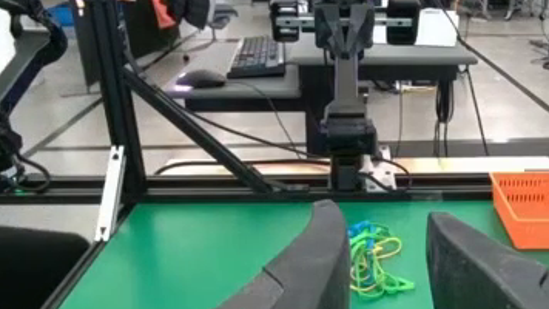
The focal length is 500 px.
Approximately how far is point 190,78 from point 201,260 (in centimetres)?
64.2

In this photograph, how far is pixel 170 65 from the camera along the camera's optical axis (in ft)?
14.025

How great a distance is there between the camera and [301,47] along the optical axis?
1.226m

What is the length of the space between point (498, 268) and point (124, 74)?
78.1 centimetres

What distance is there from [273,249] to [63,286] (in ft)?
0.882

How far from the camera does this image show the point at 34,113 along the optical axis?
3.787 meters

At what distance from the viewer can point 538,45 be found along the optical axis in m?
4.948

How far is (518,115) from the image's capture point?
10.787ft

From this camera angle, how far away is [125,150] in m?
0.840

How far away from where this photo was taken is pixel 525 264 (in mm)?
74

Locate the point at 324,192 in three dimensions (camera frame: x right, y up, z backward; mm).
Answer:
(85, -62, -822)

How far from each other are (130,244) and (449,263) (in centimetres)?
72.6

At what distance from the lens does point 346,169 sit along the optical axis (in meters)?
0.815

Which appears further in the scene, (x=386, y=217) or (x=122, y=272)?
(x=386, y=217)

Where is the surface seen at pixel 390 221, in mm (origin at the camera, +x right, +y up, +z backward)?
(181, -104, -762)

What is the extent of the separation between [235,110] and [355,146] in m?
0.496

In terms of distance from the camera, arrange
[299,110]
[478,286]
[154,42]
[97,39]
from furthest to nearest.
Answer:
[154,42] → [299,110] → [97,39] → [478,286]

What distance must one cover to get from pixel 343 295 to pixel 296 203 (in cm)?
74.6

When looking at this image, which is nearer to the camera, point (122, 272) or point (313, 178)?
point (122, 272)

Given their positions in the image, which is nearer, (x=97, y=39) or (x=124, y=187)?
(x=97, y=39)

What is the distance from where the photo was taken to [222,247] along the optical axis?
737mm

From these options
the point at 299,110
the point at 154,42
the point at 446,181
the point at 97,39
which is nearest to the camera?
the point at 97,39

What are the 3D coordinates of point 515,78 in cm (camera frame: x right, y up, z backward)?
(209.2, 66.0, -409.7)
